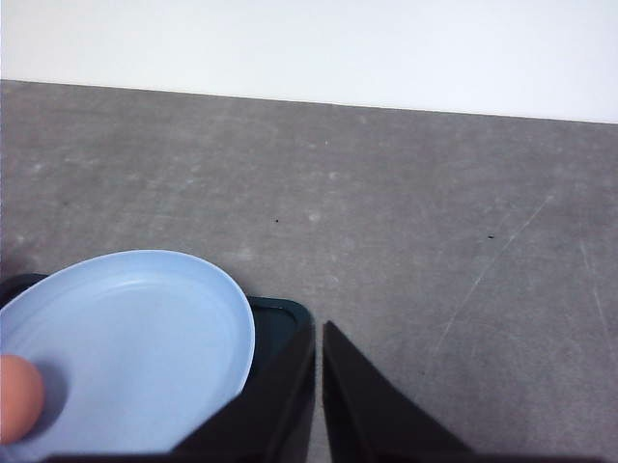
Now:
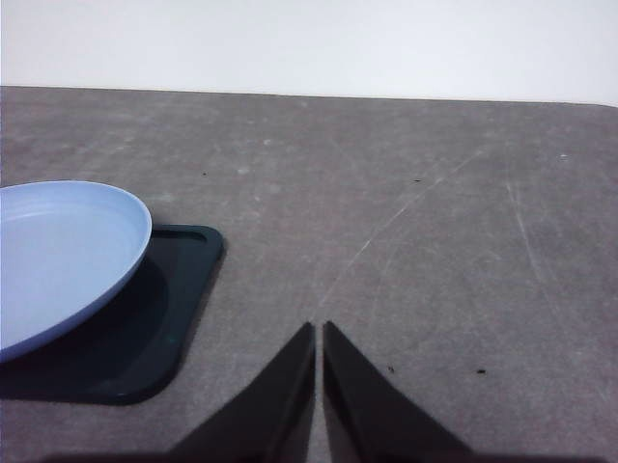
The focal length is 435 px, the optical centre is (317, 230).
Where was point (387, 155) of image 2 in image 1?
[456, 199]
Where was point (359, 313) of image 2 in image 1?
[452, 419]
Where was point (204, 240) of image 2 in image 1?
[293, 319]
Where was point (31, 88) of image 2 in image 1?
[83, 88]
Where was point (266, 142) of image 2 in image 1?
[331, 176]
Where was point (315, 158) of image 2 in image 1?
[384, 201]
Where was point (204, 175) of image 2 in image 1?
[277, 222]
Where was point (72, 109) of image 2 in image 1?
[131, 122]
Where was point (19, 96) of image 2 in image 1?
[73, 101]
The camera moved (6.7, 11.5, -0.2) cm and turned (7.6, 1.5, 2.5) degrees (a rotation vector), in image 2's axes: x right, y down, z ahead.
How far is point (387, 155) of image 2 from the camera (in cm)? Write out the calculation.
Same point in image 1: (456, 199)
Lens distortion: small
Without the rotation = (456, 199) rotated by (-7.6, -1.5, -2.5) degrees = (443, 251)
Parallax in y = 251 - 155 = 96 px
Pixels from centre = 251 - 230 = 21 px
Depth = (focal length * move down - pixels from centre * move ahead) / parallax = (435 * 11.5 - 21 * (-0.2)) / 96 = (5002.5 - (-4.2)) / 96 = 5006.7 / 96 = 52.2 cm
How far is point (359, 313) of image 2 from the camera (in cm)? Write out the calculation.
Same point in image 1: (452, 419)
Lens distortion: small
Without the rotation = (452, 419) rotated by (-7.6, -1.5, -2.5) degrees = (458, 484)
Parallax in y = 484 - 313 = 171 px
Pixels from centre = 484 - 230 = 254 px
Depth = (focal length * move down - pixels from centre * move ahead) / parallax = (435 * 11.5 - 254 * (-0.2)) / 171 = (5002.5 - (-50.8)) / 171 = 5053.3 / 171 = 29.6 cm
